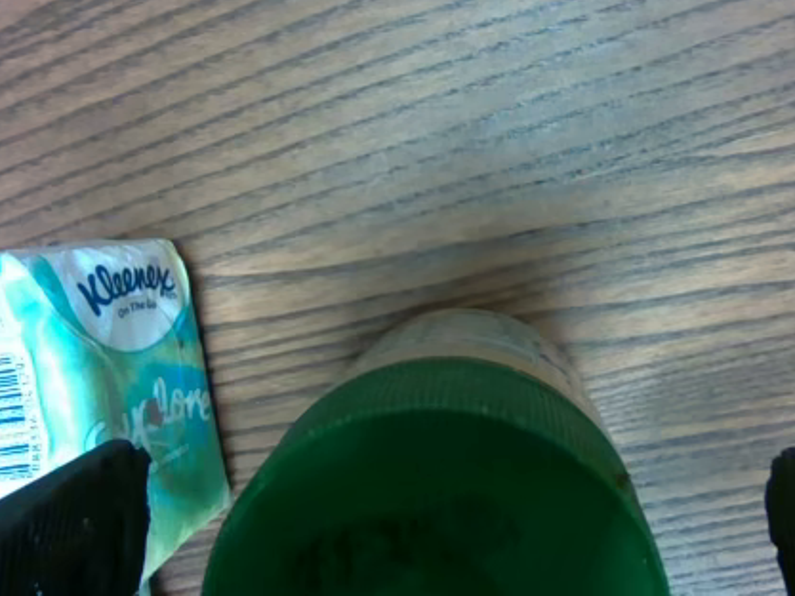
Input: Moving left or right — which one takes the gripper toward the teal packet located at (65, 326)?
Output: left
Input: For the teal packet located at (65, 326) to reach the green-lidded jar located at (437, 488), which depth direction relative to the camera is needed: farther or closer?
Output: closer
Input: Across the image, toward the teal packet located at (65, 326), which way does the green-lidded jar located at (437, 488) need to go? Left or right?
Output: left
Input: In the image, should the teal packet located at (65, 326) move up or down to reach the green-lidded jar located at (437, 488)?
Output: down
